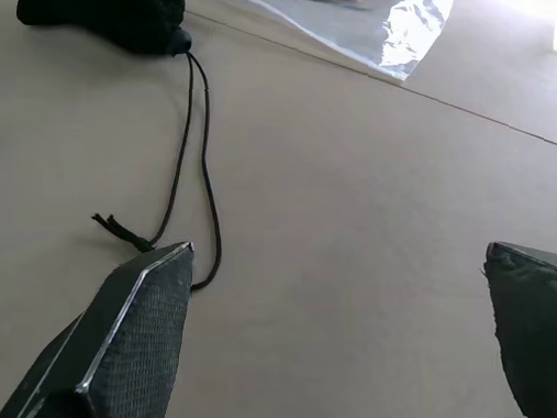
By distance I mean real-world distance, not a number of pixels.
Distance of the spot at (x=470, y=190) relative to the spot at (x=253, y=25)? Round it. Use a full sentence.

In the real scene, the spot at (x=253, y=25) and the spot at (x=470, y=190) are separated by 9 inches, point to point.

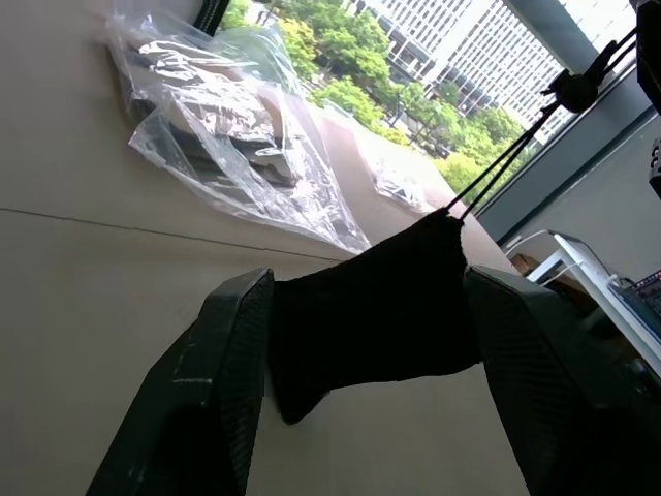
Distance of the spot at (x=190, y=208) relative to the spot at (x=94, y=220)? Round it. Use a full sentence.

In the real scene, the spot at (x=94, y=220) and the spot at (x=190, y=208) are separated by 3 inches, point to point.

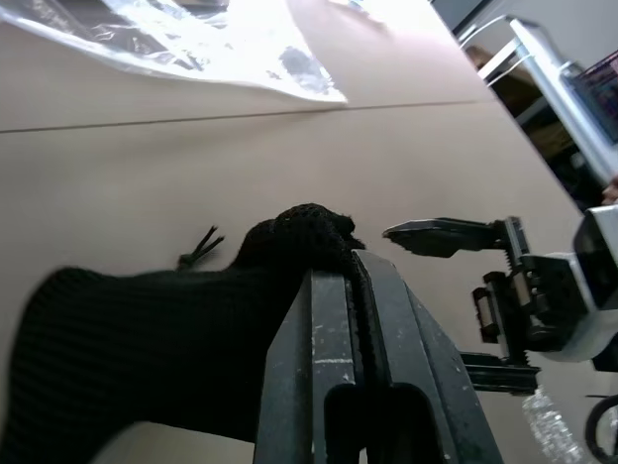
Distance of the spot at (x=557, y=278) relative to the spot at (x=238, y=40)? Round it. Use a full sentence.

In the real scene, the spot at (x=238, y=40) and the spot at (x=557, y=278) are separated by 11 inches, point to point.

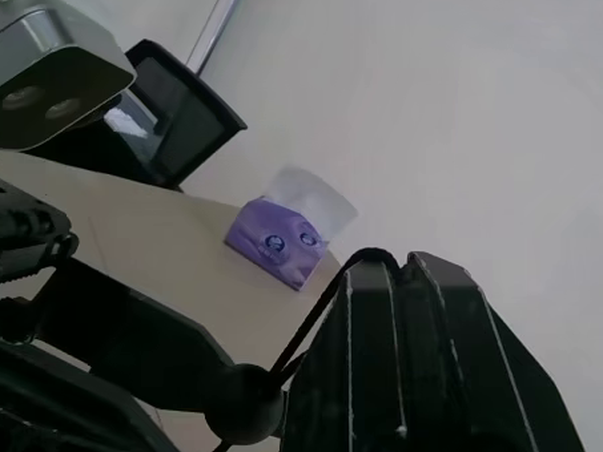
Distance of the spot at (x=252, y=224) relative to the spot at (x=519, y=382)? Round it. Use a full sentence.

In the real scene, the spot at (x=519, y=382) and the spot at (x=252, y=224) are separated by 28 inches, point to point.

